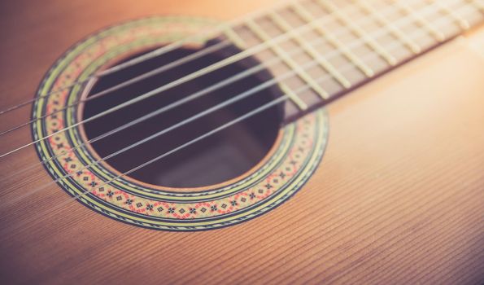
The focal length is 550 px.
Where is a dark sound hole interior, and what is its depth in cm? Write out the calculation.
Pixel: (207, 150)
Opposite edges: (85, 124), (281, 119)
Span in the image = √((281 − 85)² + (124 − 119)²) = 196 px
True span ≈ 9.4 cm
Depth = focal length × true span ÷ span in the image = 550 × 9.4 ÷ 196 = 26.4 cm
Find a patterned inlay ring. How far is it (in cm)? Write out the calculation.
Pixel: (139, 195)
Opposite edges: (37, 100), (293, 193)
Span in the image = √((293 − 37)² + (193 − 100)²) = 272 px
True span ≈ 9.8 cm
Depth = focal length × true span ÷ span in the image = 550 × 9.8 ÷ 272 = 19.8 cm
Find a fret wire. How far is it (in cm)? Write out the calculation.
Pixel: (287, 59)
Opposite edges: (246, 20), (327, 98)
Span in the image = √((327 − 246)² + (98 − 20)²) = 112 px
True span ≈ 4.5 cm
Depth = focal length × true span ÷ span in the image = 550 × 4.5 ÷ 112 = 22.1 cm
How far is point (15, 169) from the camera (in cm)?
19.2
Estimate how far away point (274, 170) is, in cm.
19.9
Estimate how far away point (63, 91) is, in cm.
21.0
